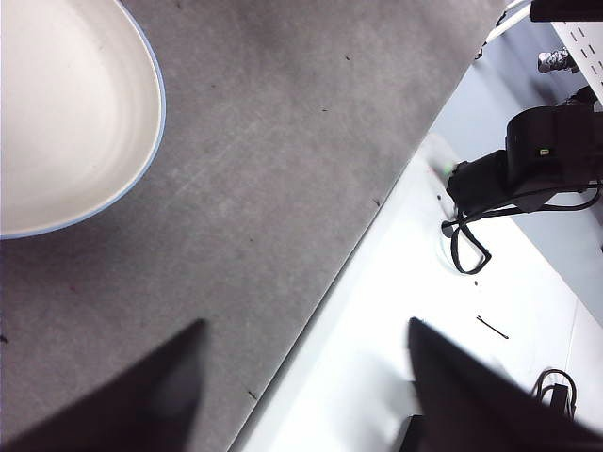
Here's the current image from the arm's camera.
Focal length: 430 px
In this picture, how far from the camera is point (64, 70)?
approximately 28.1 cm
Is point (32, 417) less than 14 cm from the camera? (yes/no)
no
What is the depth value of point (424, 366)?
approximately 10.1 cm
Which is closer: point (541, 319), point (227, 81)?
point (227, 81)
Given 90 cm, is point (428, 157) nearer the camera than that? (yes/no)
yes
